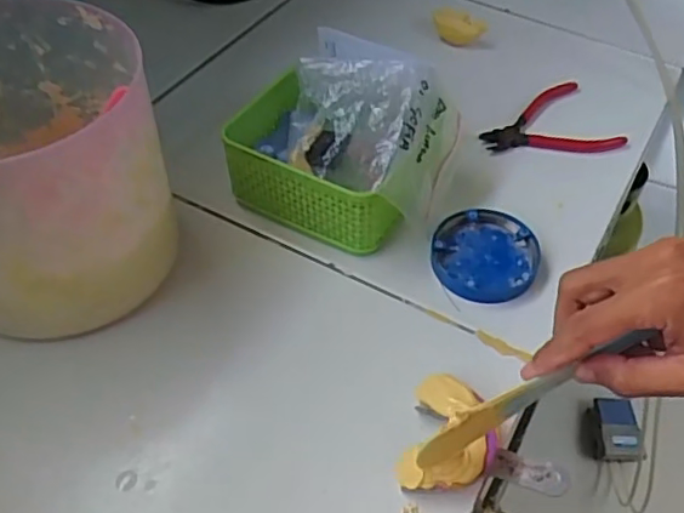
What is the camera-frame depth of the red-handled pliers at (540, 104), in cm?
61.8
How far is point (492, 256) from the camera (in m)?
0.502
